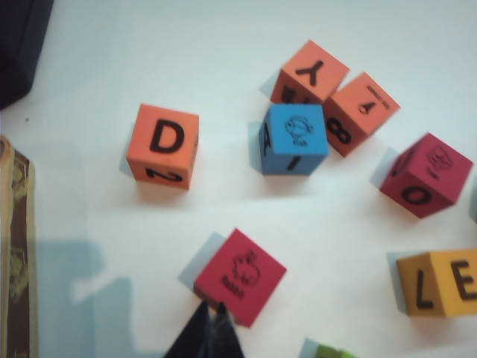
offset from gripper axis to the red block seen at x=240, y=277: 0.5 centimetres right and 10.4 centimetres down
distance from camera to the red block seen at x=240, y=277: 24.9 centimetres
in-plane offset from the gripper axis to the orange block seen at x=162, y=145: 6.0 centimetres left and 3.0 centimetres down
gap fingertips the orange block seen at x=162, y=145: 20.2 centimetres
